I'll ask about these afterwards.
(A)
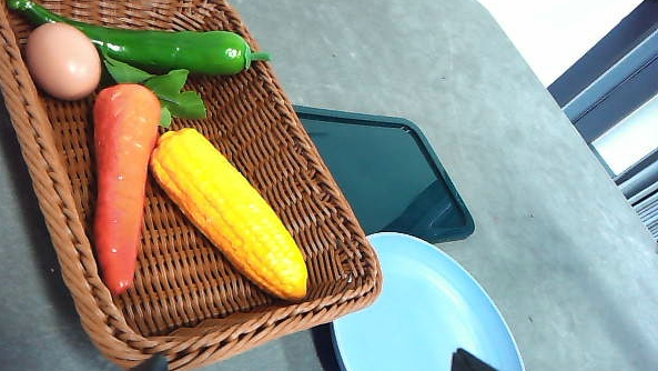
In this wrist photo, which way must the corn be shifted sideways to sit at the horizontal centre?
right

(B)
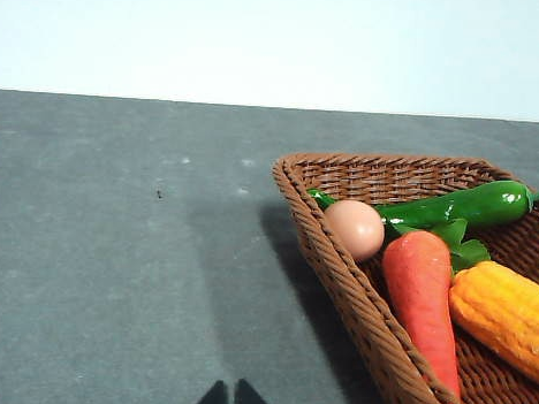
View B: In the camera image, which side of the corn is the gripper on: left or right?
left

